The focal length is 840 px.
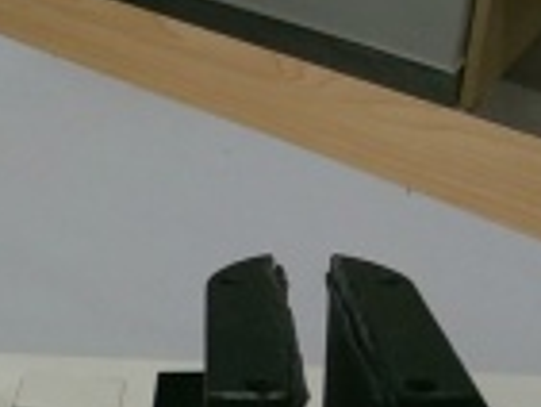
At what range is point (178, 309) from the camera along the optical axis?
0.940 ft

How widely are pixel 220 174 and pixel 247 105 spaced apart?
91 millimetres

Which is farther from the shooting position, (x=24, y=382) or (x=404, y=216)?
(x=404, y=216)

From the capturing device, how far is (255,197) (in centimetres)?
33.7

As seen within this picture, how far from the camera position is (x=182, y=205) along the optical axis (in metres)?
0.332

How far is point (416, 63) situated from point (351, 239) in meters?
1.244

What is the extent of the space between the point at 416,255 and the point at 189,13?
140.2cm

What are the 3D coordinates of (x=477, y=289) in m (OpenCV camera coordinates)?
(0.072, 0.031, 0.295)

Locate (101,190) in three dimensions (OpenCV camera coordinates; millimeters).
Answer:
(-69, -5, 339)

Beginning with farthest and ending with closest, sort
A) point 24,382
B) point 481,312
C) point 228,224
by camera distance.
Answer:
point 228,224
point 481,312
point 24,382

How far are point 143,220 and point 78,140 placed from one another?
6.6 cm

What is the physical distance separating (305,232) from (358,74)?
1.256m

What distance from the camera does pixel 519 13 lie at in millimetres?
1566

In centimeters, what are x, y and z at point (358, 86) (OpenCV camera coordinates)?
(4.6, -6.1, 44.7)

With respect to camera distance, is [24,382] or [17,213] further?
[17,213]

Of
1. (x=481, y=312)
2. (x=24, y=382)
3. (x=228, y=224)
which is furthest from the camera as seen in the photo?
(x=228, y=224)

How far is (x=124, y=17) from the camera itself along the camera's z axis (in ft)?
1.685

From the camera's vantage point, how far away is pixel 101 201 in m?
0.333

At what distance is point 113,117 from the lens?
38.3 centimetres

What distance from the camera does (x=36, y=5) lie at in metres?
0.526

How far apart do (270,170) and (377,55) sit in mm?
1223

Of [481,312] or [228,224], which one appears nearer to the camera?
[481,312]

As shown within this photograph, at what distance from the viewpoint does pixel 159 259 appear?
307mm
